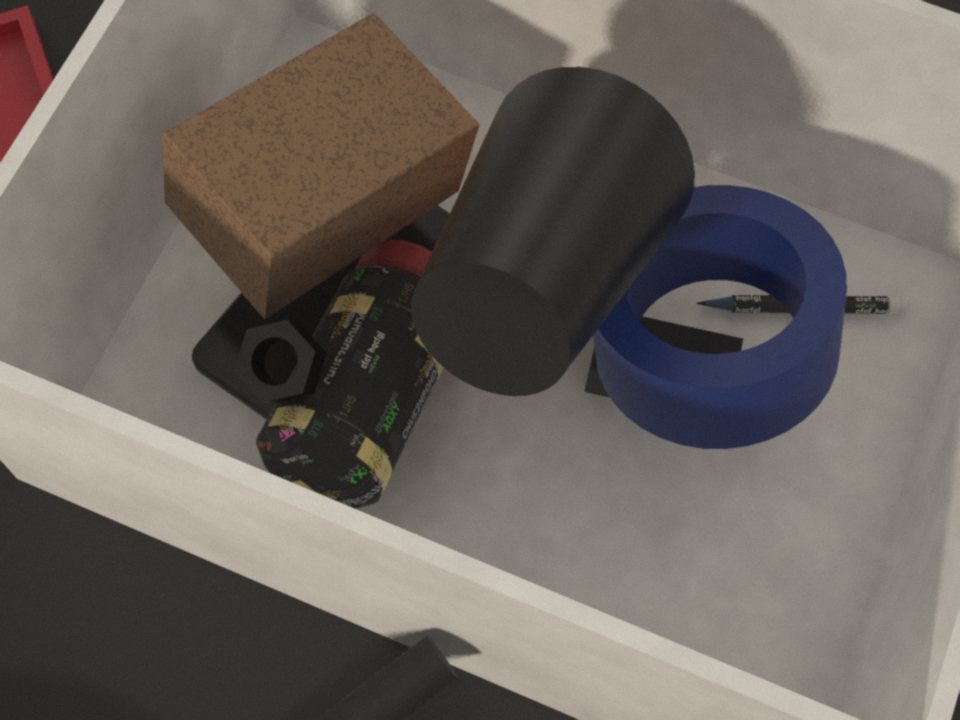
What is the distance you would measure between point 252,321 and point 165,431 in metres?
0.196

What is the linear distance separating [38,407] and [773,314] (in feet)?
1.210

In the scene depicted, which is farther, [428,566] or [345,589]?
[345,589]

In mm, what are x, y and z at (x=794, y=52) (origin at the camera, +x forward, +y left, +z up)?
(643, -142, 139)

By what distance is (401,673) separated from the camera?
578 mm

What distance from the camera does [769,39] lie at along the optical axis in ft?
2.105

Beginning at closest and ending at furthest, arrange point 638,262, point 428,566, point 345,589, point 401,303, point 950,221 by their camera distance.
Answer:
point 428,566, point 638,262, point 345,589, point 401,303, point 950,221

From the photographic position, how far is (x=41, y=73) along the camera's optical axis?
754mm

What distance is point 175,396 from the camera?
696 mm

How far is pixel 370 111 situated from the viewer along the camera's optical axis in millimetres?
630

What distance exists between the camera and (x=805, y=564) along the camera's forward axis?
0.671 metres

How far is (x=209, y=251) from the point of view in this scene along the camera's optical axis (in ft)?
2.121

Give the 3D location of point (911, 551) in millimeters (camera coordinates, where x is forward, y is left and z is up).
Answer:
(608, -184, -82)

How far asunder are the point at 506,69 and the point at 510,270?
0.276 m

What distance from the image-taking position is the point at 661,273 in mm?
652

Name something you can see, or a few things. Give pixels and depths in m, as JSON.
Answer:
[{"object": "jar", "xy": [358, 385], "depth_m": 0.621}]

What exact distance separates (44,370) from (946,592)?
0.397m
